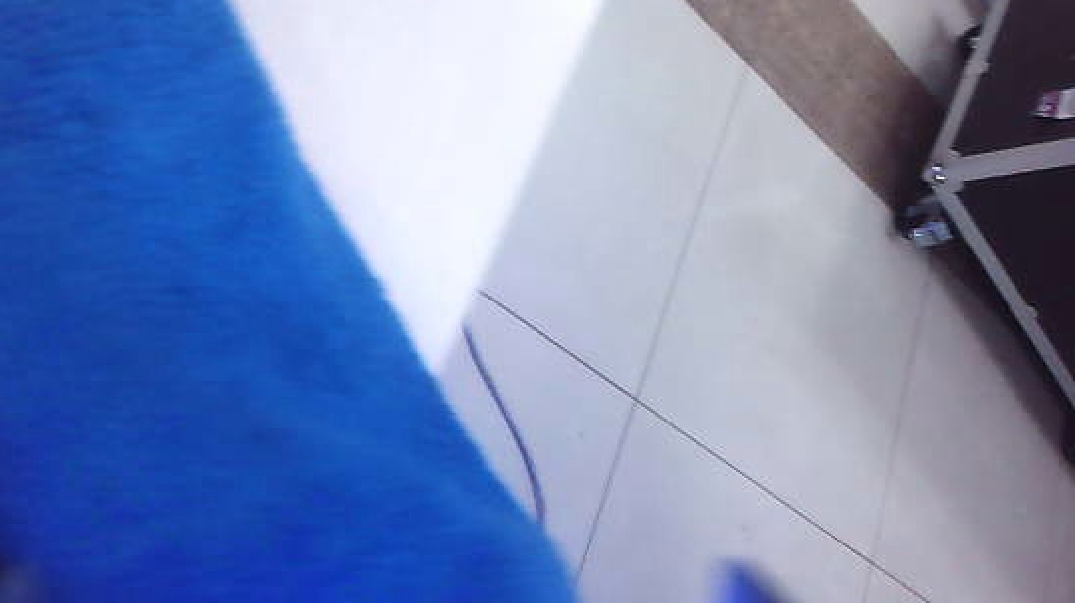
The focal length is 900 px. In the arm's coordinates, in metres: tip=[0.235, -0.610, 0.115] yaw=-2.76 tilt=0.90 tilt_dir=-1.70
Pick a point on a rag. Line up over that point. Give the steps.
Rag: at (106, 365)
Spot straight below the gripper: (199, 519)
Error right in the picture ≈ -0.017 m
Error up in the picture ≈ 0.023 m
Picture right, in the arm's axes = (cos(yaw), sin(yaw)) = (cos(-2.76), sin(-2.76)) = (-0.928, -0.372)
Picture up, in the arm's axes = (-sin(yaw), cos(yaw)) = (0.372, -0.928)
Move = error right × picture right + error up × picture up = -0.017 × (-0.928, -0.372) + 0.023 × (0.372, -0.928) = (0.024, -0.015) m
New position = tip + move = (0.235, -0.610) + (0.024, -0.015) = (0.259, -0.625) m
Length of the move = √(0.024² + (-0.015)²) = 0.028 m
Already lined up (within 0.02 m)? 0.028 ≥ 0.02, so no
